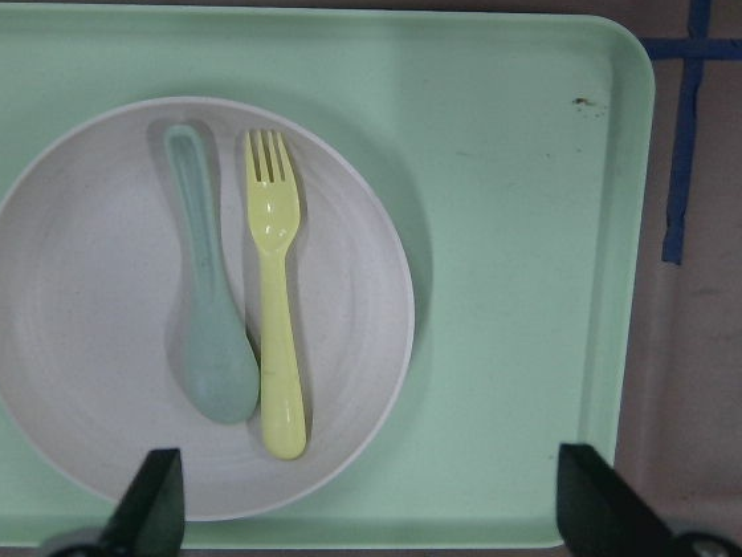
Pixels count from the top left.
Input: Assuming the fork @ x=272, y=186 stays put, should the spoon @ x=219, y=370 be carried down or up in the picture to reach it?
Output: up
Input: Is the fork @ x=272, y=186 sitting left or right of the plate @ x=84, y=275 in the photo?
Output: right
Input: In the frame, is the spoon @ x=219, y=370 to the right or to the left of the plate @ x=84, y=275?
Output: right
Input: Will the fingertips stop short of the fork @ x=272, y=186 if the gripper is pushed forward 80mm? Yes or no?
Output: yes
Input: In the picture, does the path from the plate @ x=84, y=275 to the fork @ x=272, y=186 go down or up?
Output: up
